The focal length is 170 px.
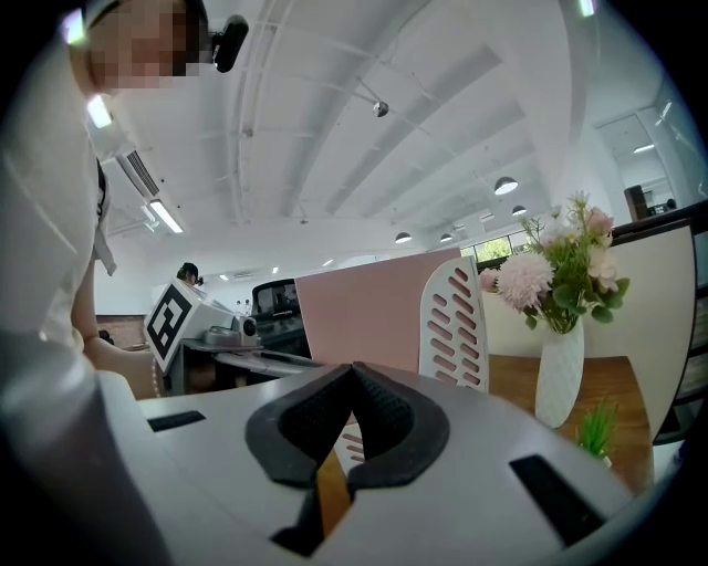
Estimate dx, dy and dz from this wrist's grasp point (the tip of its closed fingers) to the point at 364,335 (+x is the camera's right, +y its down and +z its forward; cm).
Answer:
(2.1, 1.2, 8.5)

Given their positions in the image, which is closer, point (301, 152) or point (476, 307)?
point (476, 307)

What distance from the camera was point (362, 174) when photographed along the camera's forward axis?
3387 millimetres

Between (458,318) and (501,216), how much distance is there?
250.00 inches

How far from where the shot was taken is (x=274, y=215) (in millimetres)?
4007

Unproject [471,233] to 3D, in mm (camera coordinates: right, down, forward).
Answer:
(4155, -1628, 5018)

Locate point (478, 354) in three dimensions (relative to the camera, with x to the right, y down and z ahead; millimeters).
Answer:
(188, 111, 204)

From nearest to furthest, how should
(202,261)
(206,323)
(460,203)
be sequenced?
(206,323), (202,261), (460,203)

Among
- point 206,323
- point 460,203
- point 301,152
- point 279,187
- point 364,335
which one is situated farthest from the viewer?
point 460,203

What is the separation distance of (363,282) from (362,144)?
11.423 ft

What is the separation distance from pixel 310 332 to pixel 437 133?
385.9 centimetres

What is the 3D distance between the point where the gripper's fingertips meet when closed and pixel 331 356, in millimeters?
87

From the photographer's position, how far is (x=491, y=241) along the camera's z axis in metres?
4.67

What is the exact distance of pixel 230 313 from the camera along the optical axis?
150mm

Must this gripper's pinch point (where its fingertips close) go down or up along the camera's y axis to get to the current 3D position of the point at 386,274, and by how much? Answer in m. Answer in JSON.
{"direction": "up", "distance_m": 0.060}

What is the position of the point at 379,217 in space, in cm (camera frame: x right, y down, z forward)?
(87.2, -203.1, 514.4)

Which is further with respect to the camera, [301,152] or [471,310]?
[301,152]

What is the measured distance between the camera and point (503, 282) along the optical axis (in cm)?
15.3

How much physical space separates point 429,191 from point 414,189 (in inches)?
19.54

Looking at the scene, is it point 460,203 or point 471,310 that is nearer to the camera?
point 471,310

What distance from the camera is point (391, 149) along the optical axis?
8.963 ft

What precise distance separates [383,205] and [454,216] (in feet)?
8.93

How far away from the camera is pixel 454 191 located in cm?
397.4

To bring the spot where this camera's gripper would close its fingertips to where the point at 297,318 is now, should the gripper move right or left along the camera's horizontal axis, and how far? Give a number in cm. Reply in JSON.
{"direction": "left", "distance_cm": 25.4}

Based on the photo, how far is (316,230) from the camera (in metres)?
4.66

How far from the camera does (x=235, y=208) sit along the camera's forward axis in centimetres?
312.5

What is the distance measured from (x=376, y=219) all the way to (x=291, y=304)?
16.688 ft
